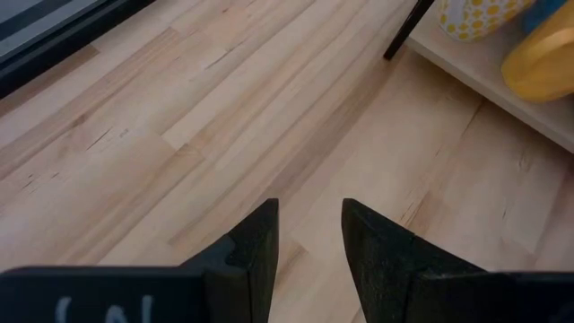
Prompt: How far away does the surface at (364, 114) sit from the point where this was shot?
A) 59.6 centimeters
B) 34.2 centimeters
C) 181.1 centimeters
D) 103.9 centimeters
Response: B

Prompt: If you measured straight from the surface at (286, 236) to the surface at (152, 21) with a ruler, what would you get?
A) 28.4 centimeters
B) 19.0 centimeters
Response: A

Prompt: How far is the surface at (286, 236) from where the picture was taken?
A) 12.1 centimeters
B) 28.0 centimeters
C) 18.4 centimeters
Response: B

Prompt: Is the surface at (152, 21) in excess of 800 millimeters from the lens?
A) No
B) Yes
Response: A

